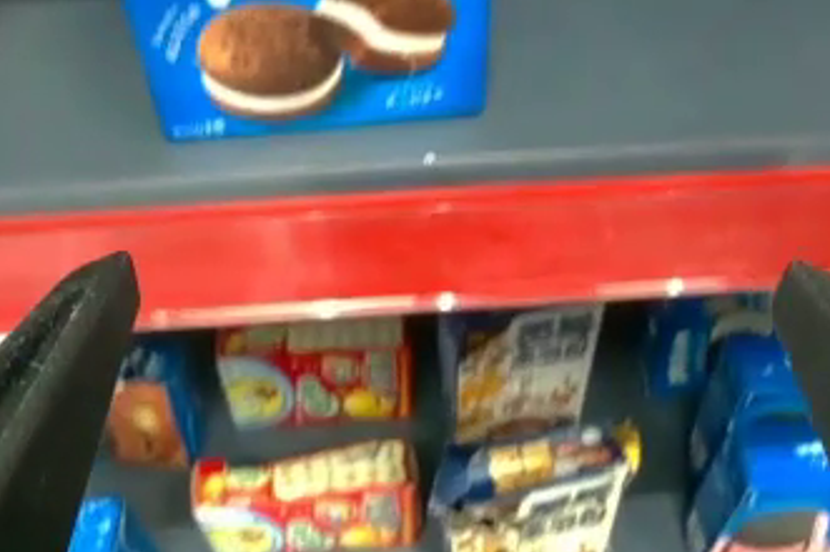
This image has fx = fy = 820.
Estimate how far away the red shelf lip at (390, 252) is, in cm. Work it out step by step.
Real span ≈ 4.0 cm
Opposite edges: (387, 194), (394, 311)
Span in pixels = √((394 - 387)² + (311 - 194)²) = 117 px
Depth = focal length · real span / span in pixels = 820 · 4.0 / 117 = 28.0 cm
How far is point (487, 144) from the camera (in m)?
0.27
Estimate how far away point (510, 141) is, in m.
0.27
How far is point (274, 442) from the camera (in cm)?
64.8
